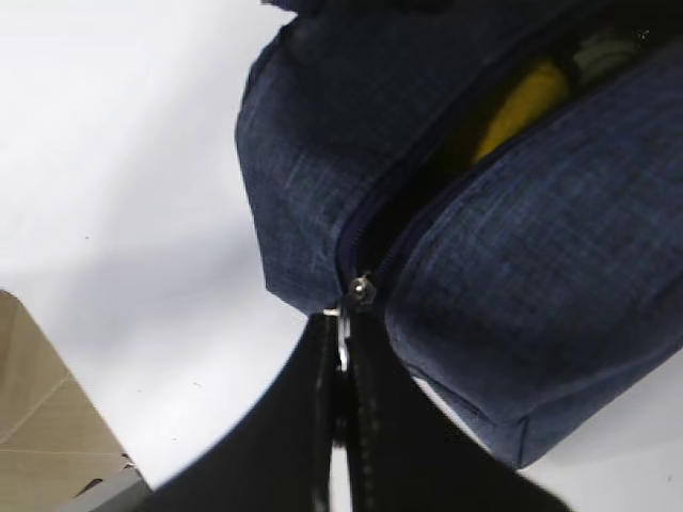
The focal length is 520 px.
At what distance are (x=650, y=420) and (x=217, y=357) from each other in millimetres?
224

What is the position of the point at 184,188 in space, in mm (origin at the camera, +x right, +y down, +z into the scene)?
(-98, -30, 323)

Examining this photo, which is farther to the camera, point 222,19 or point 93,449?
point 93,449

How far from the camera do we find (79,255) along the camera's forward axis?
32.7cm

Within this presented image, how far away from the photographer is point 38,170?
13.68 inches

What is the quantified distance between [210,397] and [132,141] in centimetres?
16.9

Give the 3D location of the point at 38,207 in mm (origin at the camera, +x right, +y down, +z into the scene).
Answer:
(-197, -19, 341)

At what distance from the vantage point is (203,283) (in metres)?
0.306

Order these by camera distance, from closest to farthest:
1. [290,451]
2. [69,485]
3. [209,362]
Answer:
[290,451], [209,362], [69,485]

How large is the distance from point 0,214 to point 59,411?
42.29 inches

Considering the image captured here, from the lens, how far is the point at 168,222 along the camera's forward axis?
0.319m

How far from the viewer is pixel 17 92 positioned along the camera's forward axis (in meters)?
0.370

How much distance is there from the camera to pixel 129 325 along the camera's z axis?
30.9 centimetres

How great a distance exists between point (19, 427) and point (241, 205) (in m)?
1.253

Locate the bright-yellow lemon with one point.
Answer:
[523,107]

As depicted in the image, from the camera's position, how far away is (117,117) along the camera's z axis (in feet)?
1.131

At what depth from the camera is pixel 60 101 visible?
0.358 m

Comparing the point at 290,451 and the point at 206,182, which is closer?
the point at 290,451
